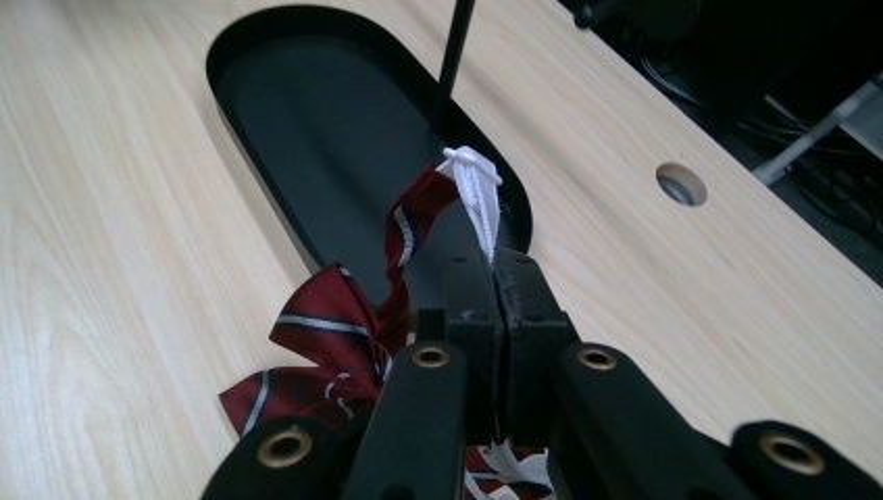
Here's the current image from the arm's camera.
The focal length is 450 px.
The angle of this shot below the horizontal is 57°.
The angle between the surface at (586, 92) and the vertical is 90°.
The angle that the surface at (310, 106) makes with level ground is 1°.
